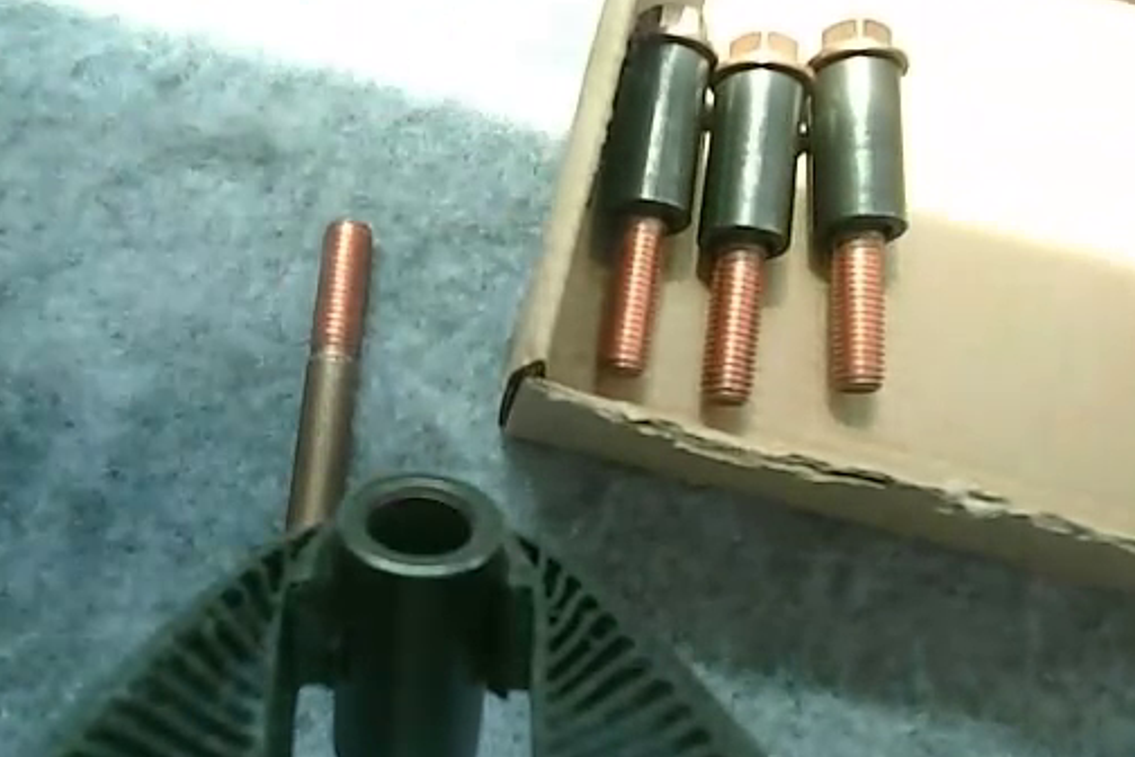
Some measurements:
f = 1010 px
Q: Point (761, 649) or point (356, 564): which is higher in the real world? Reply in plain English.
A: Point (356, 564) is higher.
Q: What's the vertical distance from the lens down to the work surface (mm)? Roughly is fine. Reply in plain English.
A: The camera is at 193 millimetres.
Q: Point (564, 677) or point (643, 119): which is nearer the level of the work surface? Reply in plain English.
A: It's point (643, 119).
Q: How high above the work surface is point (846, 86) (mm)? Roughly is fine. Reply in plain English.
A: It's 16 millimetres up.
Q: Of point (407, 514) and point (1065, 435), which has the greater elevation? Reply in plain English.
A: Point (407, 514) is higher.
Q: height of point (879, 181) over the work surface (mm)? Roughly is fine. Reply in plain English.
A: It's 16 millimetres up.
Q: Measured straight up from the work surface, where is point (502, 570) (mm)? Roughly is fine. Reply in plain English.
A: Its height is 75 millimetres.
